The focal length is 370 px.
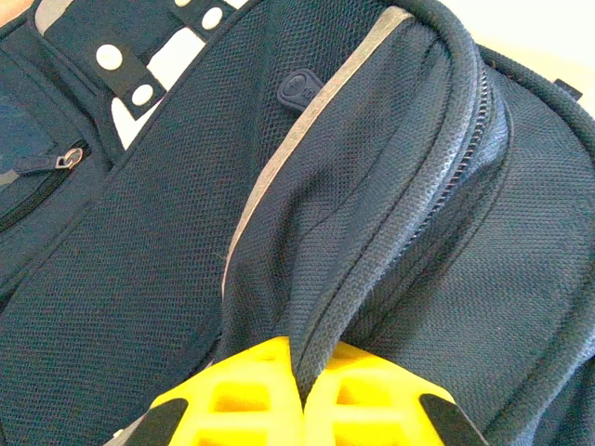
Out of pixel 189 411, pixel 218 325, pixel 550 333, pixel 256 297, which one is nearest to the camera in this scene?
pixel 189 411

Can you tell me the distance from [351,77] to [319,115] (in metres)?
0.014

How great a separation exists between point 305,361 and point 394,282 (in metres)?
0.031

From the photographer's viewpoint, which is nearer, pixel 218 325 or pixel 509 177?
pixel 509 177

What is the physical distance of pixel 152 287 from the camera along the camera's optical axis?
6.50 inches

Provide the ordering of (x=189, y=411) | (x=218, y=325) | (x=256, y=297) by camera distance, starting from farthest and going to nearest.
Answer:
(x=218, y=325)
(x=256, y=297)
(x=189, y=411)

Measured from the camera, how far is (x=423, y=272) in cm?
9.2

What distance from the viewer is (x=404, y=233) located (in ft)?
0.235

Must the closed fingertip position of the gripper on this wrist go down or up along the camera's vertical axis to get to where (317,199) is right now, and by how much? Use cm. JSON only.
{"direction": "up", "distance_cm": 4.1}

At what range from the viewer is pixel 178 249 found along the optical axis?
162mm

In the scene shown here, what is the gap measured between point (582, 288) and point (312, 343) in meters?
0.066

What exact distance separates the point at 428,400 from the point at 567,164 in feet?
0.254

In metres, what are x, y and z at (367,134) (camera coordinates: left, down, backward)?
(-0.019, -0.023, -0.098)

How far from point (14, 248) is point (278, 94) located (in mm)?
172

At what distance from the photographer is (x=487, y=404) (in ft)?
0.263

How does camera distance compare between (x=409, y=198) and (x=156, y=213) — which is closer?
(x=409, y=198)

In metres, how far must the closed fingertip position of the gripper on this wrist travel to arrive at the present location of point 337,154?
0.055

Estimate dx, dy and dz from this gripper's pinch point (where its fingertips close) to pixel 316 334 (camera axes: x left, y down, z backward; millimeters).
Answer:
(-2, -13, 22)

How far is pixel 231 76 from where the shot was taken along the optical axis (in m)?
0.161

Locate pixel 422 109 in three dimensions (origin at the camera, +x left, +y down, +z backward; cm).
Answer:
(-2.7, -2.5, -8.1)

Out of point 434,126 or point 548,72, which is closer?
point 434,126

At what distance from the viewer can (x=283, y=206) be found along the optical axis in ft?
0.354

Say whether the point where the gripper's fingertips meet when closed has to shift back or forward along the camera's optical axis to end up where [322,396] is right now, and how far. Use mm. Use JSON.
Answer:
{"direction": "back", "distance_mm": 30}

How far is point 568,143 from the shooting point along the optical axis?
10.1 cm

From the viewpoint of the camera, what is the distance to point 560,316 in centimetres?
8.4

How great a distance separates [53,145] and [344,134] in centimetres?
20.3

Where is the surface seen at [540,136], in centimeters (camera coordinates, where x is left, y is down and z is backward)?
(-6.8, -2.4, -10.2)
